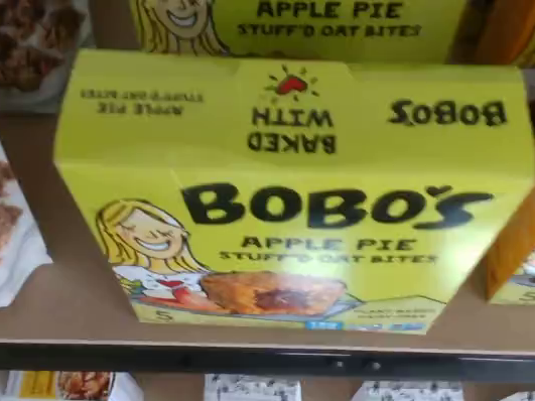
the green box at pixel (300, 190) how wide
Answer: Probably around 15.3 centimetres.
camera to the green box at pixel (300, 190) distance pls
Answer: Close to 20.1 centimetres.
